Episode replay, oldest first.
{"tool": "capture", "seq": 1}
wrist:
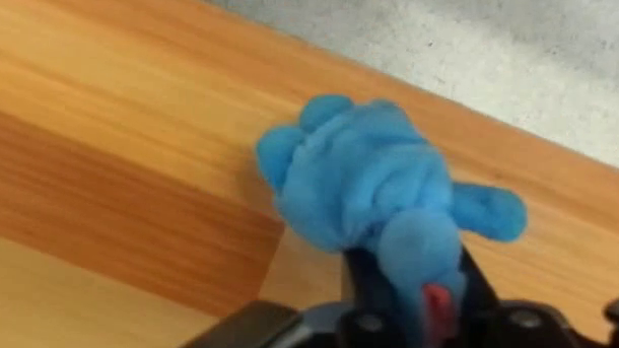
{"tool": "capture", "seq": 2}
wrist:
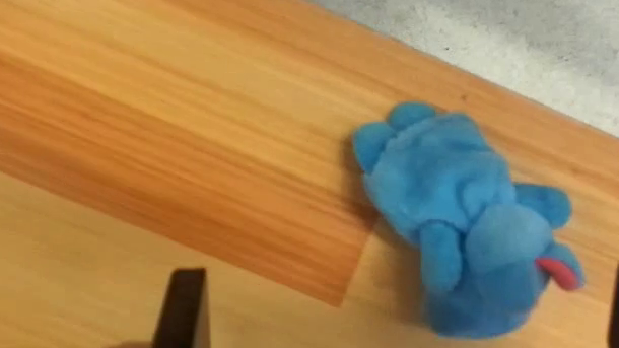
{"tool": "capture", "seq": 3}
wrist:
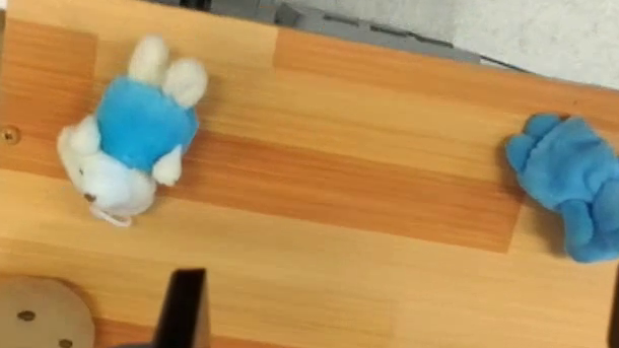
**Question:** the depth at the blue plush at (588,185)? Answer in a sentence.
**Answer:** The blue plush at (588,185) has a depth from the camera of 30.7 centimetres.

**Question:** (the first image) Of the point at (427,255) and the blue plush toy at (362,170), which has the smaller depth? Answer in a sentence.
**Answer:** Between the blue plush toy at (362,170) and the point at (427,255), the nearer to the camera turns out to be the point at (427,255).

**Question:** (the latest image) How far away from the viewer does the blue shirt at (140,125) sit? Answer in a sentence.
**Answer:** The distance from the camera to the blue shirt at (140,125) comes out to 27.3 centimetres.

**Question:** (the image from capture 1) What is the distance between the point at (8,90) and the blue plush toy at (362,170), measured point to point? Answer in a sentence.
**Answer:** The point at (8,90) and the blue plush toy at (362,170) sit about 9.7 centimetres from each other.

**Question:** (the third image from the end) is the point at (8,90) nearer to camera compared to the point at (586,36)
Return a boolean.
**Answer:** True

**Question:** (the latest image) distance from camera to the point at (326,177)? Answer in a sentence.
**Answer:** The point at (326,177) appears at a camera distance of 31.6 centimetres.

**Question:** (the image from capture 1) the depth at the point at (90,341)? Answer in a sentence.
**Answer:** The estimated depth of the point at (90,341) from the camera is 19.9 centimetres.

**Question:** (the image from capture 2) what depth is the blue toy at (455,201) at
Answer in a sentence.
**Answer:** The picture puts the blue toy at (455,201) at a depth of 20.2 centimetres.

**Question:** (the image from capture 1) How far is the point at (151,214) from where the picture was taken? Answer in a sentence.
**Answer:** The picture puts the point at (151,214) at a depth of 19.9 centimetres.

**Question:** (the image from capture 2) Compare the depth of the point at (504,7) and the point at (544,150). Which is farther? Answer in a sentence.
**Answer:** In terms of distance to the camera, between the point at (504,7) and the point at (544,150) the larger belongs to the point at (504,7).

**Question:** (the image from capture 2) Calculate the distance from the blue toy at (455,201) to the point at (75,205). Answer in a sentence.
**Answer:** The 3D distance between the blue toy at (455,201) and the point at (75,205) comes to 10.6 centimetres.

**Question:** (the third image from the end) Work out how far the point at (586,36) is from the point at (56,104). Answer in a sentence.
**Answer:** The real-world distance between the point at (586,36) and the point at (56,104) is approximately 75.5 centimetres.

